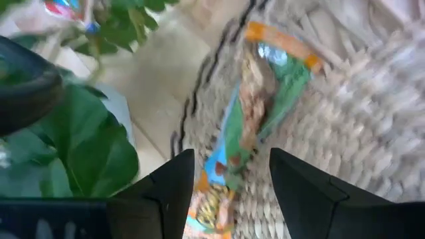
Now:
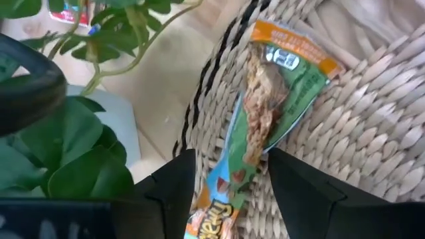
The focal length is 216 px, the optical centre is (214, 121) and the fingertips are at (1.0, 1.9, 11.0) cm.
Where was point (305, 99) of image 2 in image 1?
[293, 90]
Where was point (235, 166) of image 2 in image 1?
[231, 149]
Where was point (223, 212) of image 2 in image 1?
[220, 193]
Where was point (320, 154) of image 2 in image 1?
[307, 141]
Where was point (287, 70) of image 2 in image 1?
[277, 65]
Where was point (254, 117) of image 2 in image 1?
[247, 106]
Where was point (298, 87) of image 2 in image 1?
[287, 80]
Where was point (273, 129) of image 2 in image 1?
[265, 116]
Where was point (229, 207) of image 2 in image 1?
[226, 189]
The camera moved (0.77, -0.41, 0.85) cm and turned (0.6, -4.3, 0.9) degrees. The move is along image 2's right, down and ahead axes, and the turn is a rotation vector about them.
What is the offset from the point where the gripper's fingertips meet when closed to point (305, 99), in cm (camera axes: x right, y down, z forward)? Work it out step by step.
In image 1: (293, 90)
Lens distortion: small
With the camera's turn undone = (293, 90) rotated by (-0.6, 4.3, -0.9) degrees = (311, 90)
Disparity in y = 90 − 99 = -9 px, too small to triangulate
Estimated depth ≈ 10.0 cm
Right of the camera = (x − centre x) × depth / focal length = (305 − 214) × 10.0 / 216 = 4.2 cm
Down from the camera = (y − centre y) × depth / focal length = (99 − 121) × 10.0 / 216 = -1.0 cm
Offset = (right, down, depth) − fingertips = (4.2, -1.0, 10.0) − (1.0, 1.9, 11.0) = (3.2, -2.9, -1.0) cm
Is that point where the fingertips would close? no
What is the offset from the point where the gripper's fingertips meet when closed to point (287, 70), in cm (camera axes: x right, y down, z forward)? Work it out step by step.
In image 1: (277, 65)
Lens distortion: small
With the camera's turn undone = (277, 65) rotated by (-0.6, 4.3, -0.9) degrees = (294, 65)
Disparity in x = 294 − 287 = 7 px, too small to triangulate
Estimated depth ≈ 10.1 cm
Right of the camera = (x − centre x) × depth / focal length = (287 − 214) × 10.1 / 216 = 3.4 cm
Down from the camera = (y − centre y) × depth / focal length = (70 − 121) × 10.1 / 216 = -2.4 cm
Offset = (right, down, depth) − fingertips = (3.4, -2.4, 10.1) − (1.0, 1.9, 11.0) = (2.4, -4.3, -0.9) cm
Is that point where the fingertips would close? no
